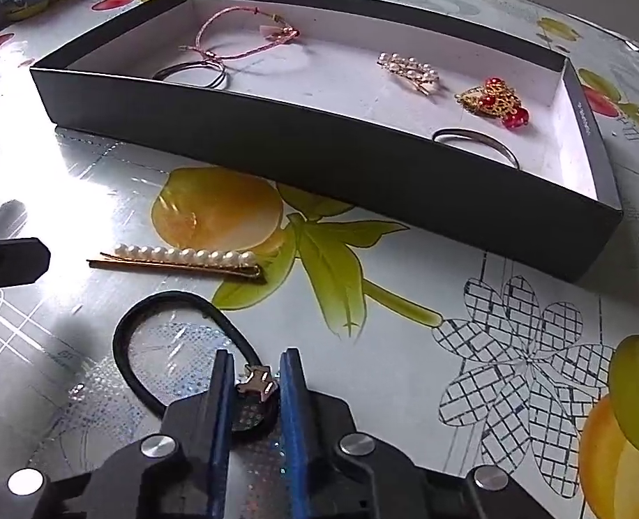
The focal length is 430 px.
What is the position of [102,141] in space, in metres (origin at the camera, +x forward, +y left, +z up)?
(0.202, 0.114, 0.064)

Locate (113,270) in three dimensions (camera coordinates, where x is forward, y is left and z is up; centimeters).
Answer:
(15.0, 7.8, -0.4)

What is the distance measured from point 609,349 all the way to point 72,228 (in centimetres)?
23.0

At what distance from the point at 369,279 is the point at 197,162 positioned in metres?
0.099

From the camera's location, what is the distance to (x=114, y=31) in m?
0.232

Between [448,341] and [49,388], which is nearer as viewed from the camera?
[49,388]

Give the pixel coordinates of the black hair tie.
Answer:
[161, 324]

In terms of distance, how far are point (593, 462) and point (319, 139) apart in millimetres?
155

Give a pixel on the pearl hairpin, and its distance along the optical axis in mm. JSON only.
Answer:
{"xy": [182, 259], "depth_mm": 152}

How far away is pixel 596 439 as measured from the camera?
11.9 centimetres

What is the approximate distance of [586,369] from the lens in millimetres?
137

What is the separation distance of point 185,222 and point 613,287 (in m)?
0.192

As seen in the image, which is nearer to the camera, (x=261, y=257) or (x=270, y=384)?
(x=270, y=384)

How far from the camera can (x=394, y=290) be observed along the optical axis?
0.506 ft

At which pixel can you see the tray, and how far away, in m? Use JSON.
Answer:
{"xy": [328, 160], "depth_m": 0.164}

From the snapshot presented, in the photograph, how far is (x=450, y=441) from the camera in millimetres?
119

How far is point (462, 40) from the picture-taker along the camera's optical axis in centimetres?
25.3

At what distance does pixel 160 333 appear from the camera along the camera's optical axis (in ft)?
0.443

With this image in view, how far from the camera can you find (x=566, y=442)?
11.9 cm

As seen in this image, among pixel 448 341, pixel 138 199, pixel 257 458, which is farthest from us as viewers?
pixel 138 199
